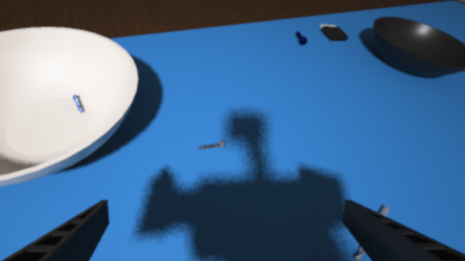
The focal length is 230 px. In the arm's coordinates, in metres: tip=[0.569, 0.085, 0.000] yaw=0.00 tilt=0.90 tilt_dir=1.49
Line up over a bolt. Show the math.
Bolt: pixel (213, 146)
Spot straight below the gripper: (208, 248)
Gap right in the image ≈ 0.005 m
Gap up in the image ≈ 0.077 m
Image right, in the arm's axes = (cos(yaw), sin(yaw)) = (cos(0.00), sin(0.00)) = (1.000, 0.000)
Image up, in the arm's axes = (-sin(yaw), cos(yaw)) = (0.000, 1.000)
Move = gap right × image right + gap up × image up = 0.005 × (1.000, 0.000) + 0.077 × (0.000, 1.000) = (0.005, 0.077) m
New position = tip + move = (0.569, 0.085) + (0.005, 0.077) = (0.574, 0.162) m
Distance to move = √(0.005² + 0.077²) = 0.077 m
Lined up already (within 0.02 m)? 0.077 ≥ 0.02, so no
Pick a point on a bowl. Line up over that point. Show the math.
Bowl: pixel (34, 102)
Spot straight below the gripper: (208, 248)
Gap right in the image ≈ -0.156 m
Gap up in the image ≈ 0.113 m
Image right, in the arm's axes = (cos(yaw), sin(yaw)) = (cos(0.00), sin(0.00)) = (1.000, 0.000)
Image up, in the arm's axes = (-sin(yaw), cos(yaw)) = (0.000, 1.000)
Move = gap right × image right + gap up × image up = -0.156 × (1.000, 0.000) + 0.113 × (0.000, 1.000) = (-0.156, 0.113) m
New position = tip + move = (0.569, 0.085) + (-0.156, 0.113) = (0.413, 0.198) m
Distance to move = √((-0.156)² + 0.113²) = 0.193 m
Lined up already (within 0.02 m)? 0.193 ≥ 0.02, so no
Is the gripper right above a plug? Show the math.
Plug: pixel (333, 33)
Spot straight below the gripper: (208, 248)
Gap right in the image ≈ 0.199 m
Gap up in the image ≈ 0.296 m
Image right, in the arm's axes = (cos(yaw), sin(yaw)) = (cos(0.00), sin(0.00)) = (1.000, 0.000)
Image up, in the arm's axes = (-sin(yaw), cos(yaw)) = (0.000, 1.000)
Move = gap right × image right + gap up × image up = 0.199 × (1.000, 0.000) + 0.296 × (0.000, 1.000) = (0.199, 0.296) m
New position = tip + move = (0.569, 0.085) + (0.199, 0.296) = (0.768, 0.381) m
Distance to move = √(0.199² + 0.296²) = 0.357 m
Lined up (within 0.02 m)? 0.357 ≥ 0.02, so no
